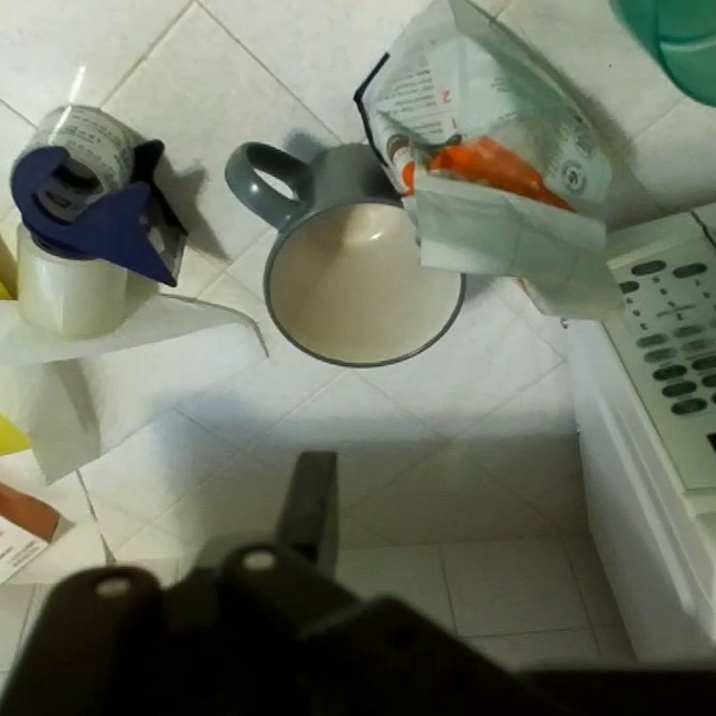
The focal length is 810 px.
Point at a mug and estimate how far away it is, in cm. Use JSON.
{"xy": [362, 307], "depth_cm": 43.5}
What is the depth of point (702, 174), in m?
0.484
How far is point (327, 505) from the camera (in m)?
0.136
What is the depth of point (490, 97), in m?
0.347
